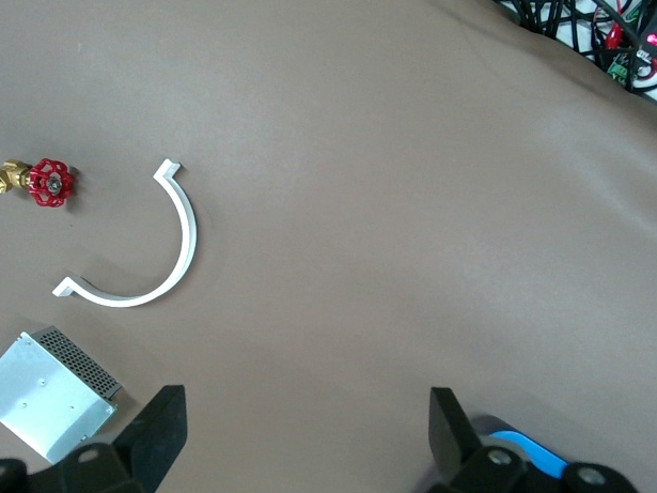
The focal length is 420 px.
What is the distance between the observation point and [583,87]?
17.79 inches

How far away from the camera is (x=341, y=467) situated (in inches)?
19.34

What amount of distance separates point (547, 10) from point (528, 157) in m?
0.163

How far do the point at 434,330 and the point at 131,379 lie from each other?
14.13 inches

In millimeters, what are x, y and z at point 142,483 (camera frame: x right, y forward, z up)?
(-54, 120, -70)

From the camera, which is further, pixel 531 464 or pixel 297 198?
pixel 297 198

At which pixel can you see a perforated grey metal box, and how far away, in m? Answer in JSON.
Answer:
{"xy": [52, 393], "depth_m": 0.448}

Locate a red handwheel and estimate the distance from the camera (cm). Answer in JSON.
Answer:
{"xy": [36, 183], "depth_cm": 42.4}

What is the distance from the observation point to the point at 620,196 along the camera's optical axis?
46.0 centimetres

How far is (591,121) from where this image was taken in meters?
0.454

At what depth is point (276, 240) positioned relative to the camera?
46.9 centimetres

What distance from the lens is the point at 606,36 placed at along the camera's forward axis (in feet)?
1.485

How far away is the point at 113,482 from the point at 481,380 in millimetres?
463

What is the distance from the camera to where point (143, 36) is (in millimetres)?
453

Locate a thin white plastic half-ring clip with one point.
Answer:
(189, 243)

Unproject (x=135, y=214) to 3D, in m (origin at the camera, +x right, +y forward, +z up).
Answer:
(-0.219, 0.469, 0.036)

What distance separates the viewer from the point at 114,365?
1.589 feet

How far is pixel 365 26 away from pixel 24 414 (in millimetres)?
564

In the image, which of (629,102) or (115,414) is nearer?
(629,102)

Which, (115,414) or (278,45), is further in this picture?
(115,414)
